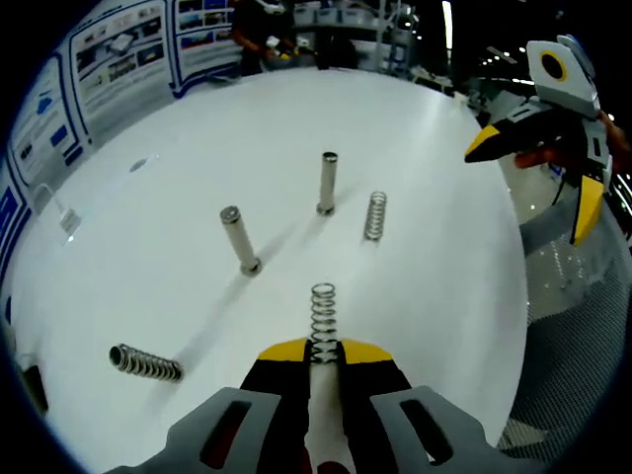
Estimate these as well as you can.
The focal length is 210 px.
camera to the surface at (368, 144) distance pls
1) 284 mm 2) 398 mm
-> 1
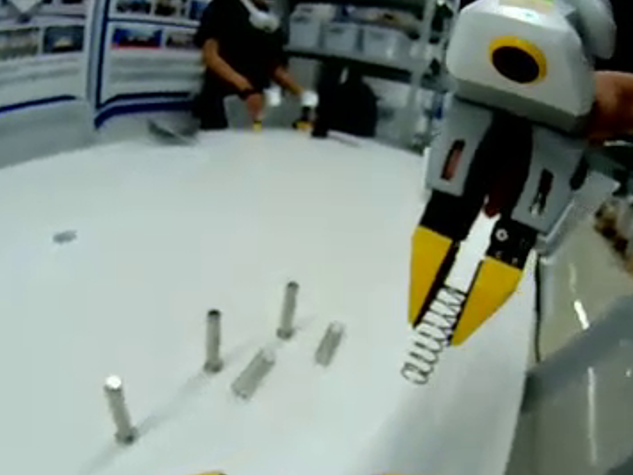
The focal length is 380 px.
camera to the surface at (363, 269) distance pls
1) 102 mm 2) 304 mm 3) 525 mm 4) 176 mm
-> 3
